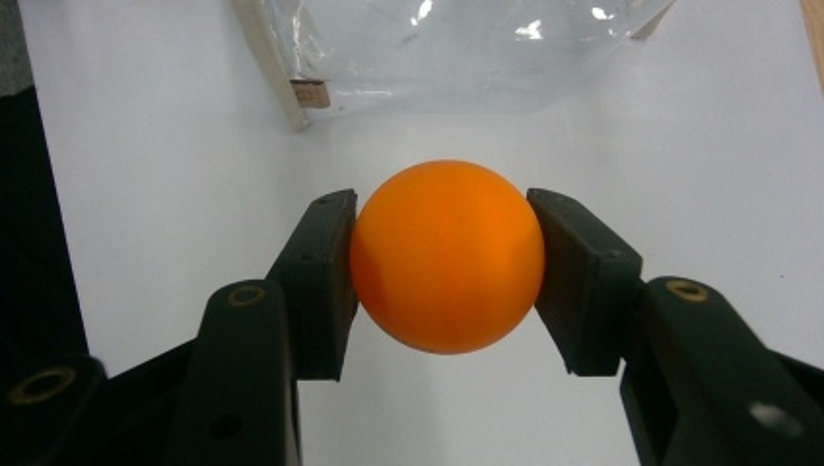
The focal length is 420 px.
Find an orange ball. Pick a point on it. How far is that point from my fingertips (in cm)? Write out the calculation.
Where the fingertips would meet: pixel (444, 257), depth ≈ 11.2 cm
Orange ball: pixel (447, 239), depth ≈ 8.5 cm
Forward = object depth - fingertip depth = 8.5 - 11.2 = -2.7 cm
Right of the fingertips ≈ -0.1 cm
Down from the fingertips ≈ -0.5 cm
Total distance = √(forward² + right² + down²) = √((-2.7)² + (-0.1)² + (-0.5)²) = 2.7 cm
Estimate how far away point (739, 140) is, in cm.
26.7
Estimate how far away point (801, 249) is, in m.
0.265
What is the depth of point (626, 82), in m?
0.270
